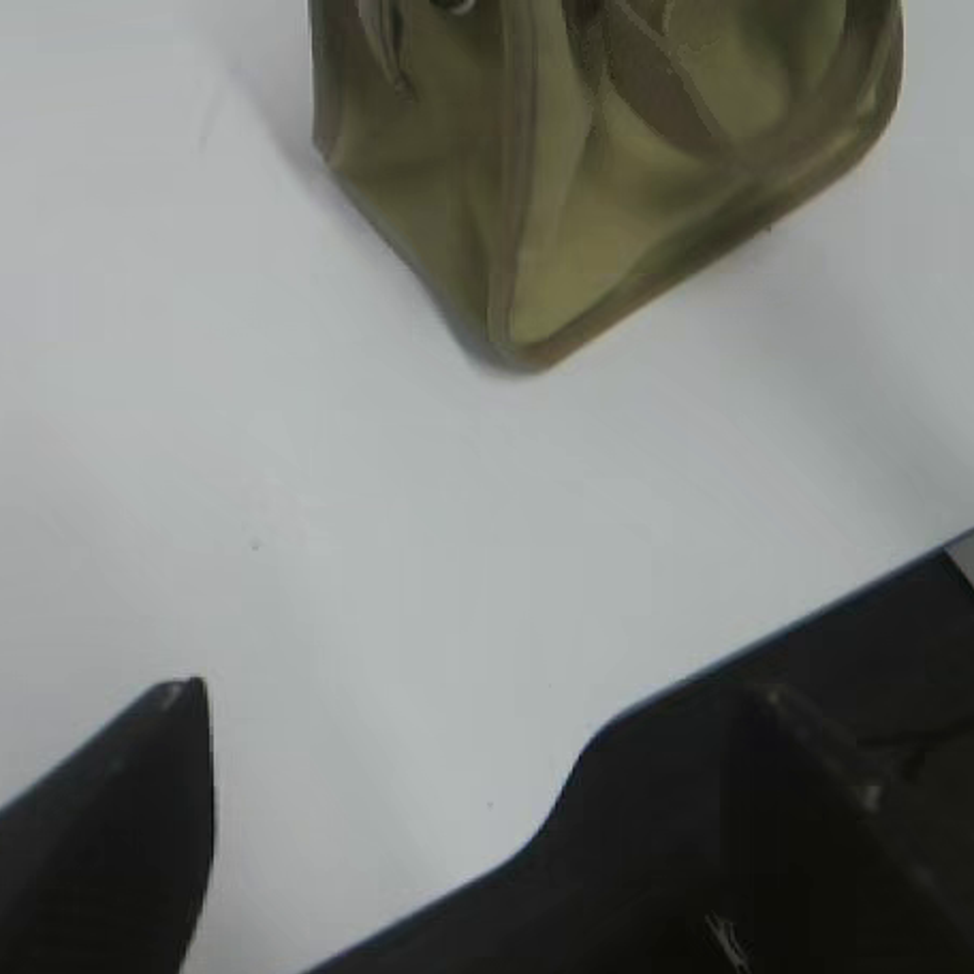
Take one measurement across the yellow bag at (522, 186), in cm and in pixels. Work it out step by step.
Physical size: about 20.2 cm
Edges: (340, 186), (825, 186)
Size in pixels = 825 - 340 = 485 px
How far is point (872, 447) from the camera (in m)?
0.40
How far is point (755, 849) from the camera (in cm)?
10.8
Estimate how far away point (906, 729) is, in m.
1.25
